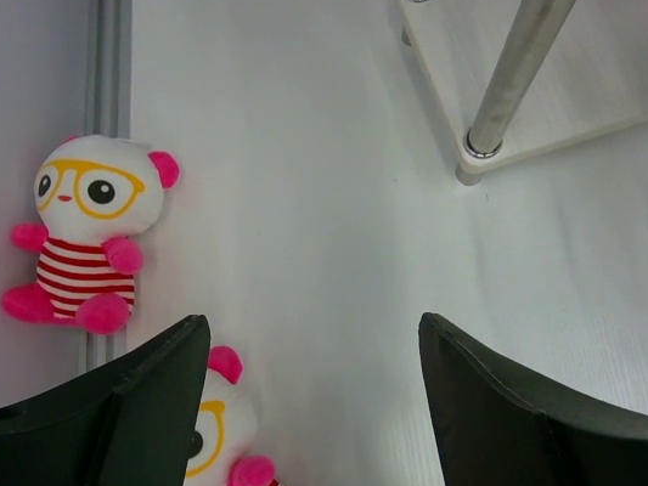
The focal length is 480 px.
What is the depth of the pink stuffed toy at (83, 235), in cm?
43.8
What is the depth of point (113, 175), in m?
0.405
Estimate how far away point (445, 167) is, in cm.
44.6
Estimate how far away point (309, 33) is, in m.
0.497
